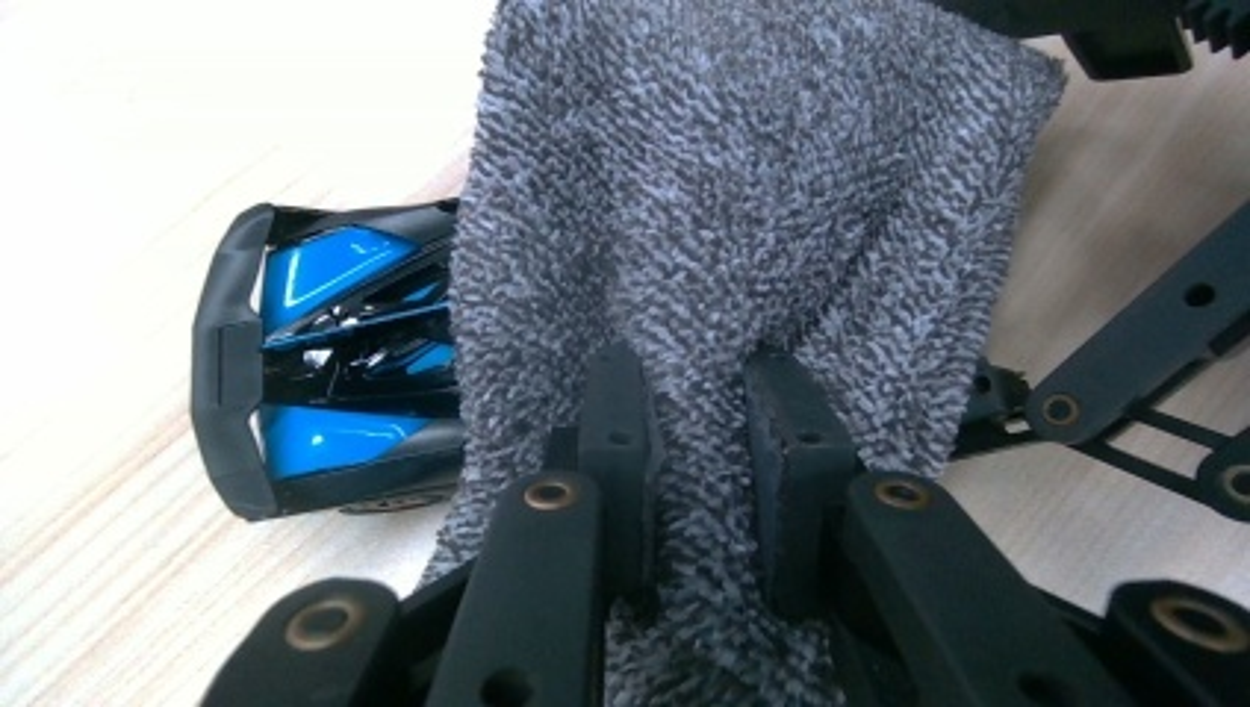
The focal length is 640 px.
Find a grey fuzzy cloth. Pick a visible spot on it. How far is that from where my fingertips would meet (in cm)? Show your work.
Where the fingertips would meet: at (679, 396), depth ≈ 11.4 cm
Grey fuzzy cloth: at (753, 154), depth ≈ 9.9 cm
Ahead = object depth - fingertip depth = 9.9 - 11.4 = -1.5 cm
Right of the fingertips ≈ 1.0 cm
Down from the fingertips ≈ -3.8 cm
Distance = sqrt(ahead^2 + right^2 + down^2) = sqrt((-1.5)^2 + 1.0^2 + (-3.8)^2) = 4.2 cm
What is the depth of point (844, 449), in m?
0.073
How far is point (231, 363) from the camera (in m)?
0.131
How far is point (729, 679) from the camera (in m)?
0.081
